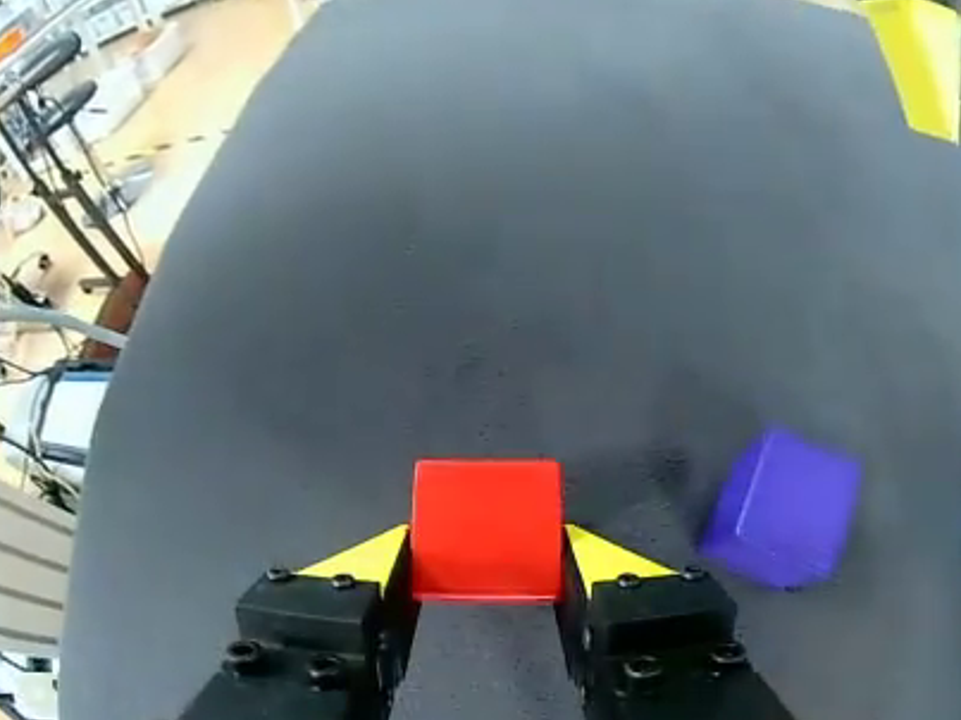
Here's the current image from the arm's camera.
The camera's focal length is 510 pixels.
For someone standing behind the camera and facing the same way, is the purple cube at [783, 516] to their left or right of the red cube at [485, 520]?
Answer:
right
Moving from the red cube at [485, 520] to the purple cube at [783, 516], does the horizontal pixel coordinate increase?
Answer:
yes
